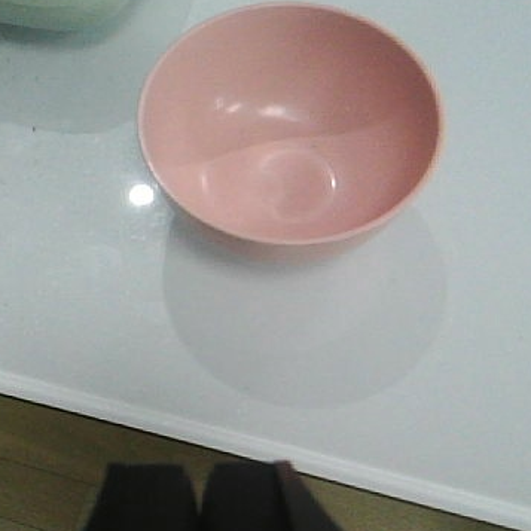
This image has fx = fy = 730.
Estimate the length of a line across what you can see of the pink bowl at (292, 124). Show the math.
Actual span ≈ 13.2 cm
Edges: (139, 124), (439, 124)
Span in the image = 439 - 139 = 300 px
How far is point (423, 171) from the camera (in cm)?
30.9
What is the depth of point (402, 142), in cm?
34.2
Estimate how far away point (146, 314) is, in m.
0.354
